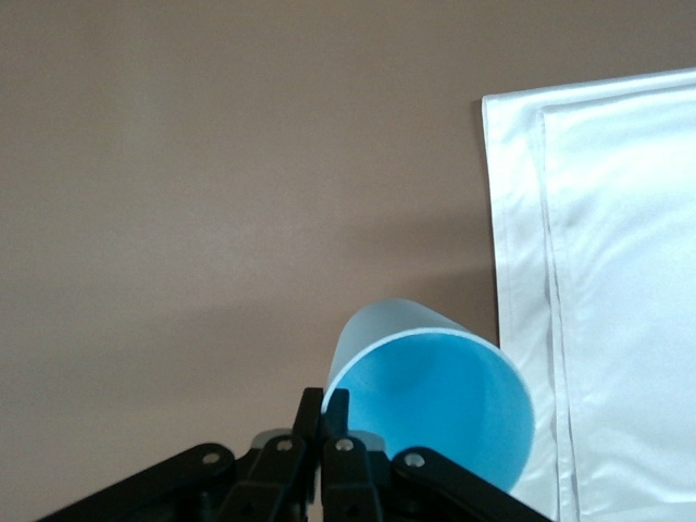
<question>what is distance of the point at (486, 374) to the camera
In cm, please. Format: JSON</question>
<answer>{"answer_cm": 18.9}</answer>
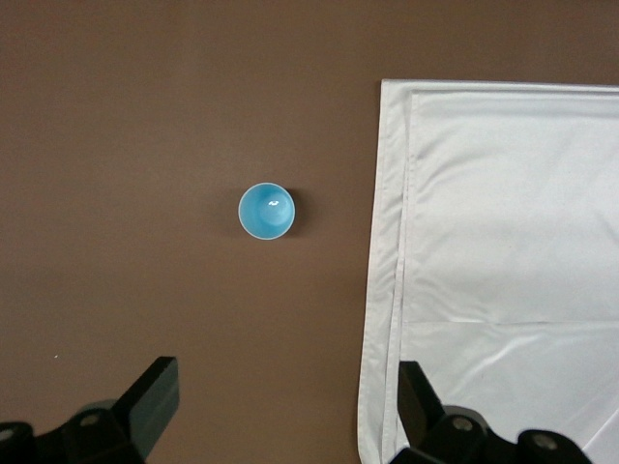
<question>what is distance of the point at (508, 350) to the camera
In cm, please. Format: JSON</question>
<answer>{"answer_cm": 59.0}</answer>
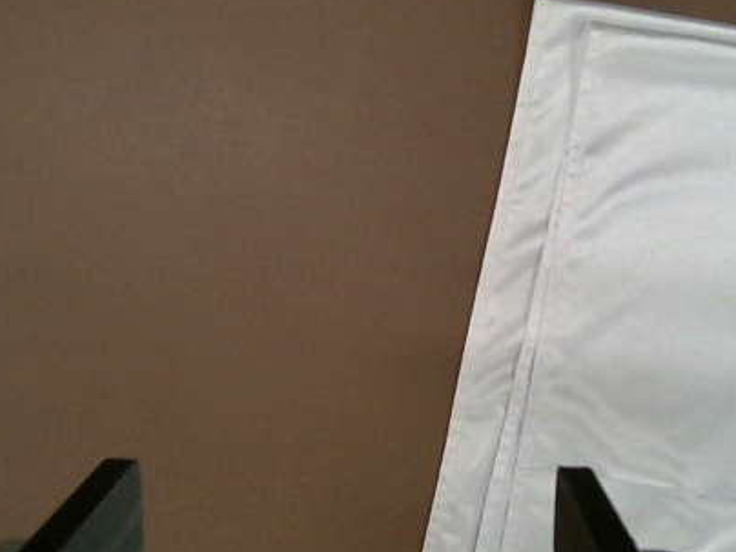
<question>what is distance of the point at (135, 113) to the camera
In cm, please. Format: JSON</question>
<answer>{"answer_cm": 55.7}</answer>
